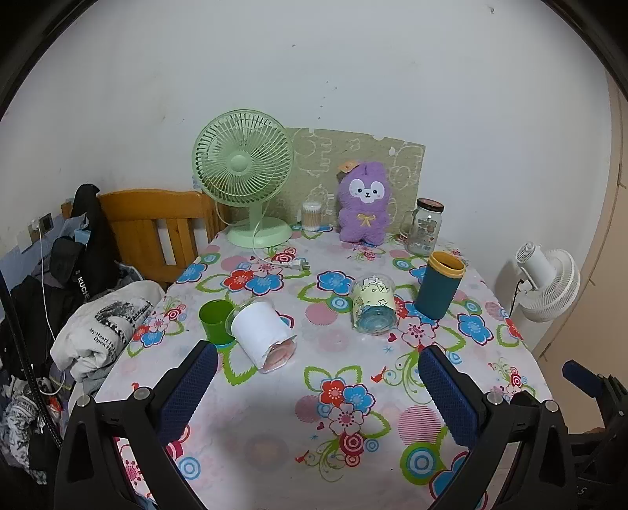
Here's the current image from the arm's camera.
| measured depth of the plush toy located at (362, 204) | 58.3 cm. |
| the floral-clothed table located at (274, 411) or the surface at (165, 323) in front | The floral-clothed table located at (274, 411). |
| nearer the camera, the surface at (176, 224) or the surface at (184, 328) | The surface at (184, 328). |
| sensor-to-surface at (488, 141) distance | 52.5 cm. |
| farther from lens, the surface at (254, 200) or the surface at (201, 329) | The surface at (254, 200). |
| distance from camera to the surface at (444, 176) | 61.0 cm. |
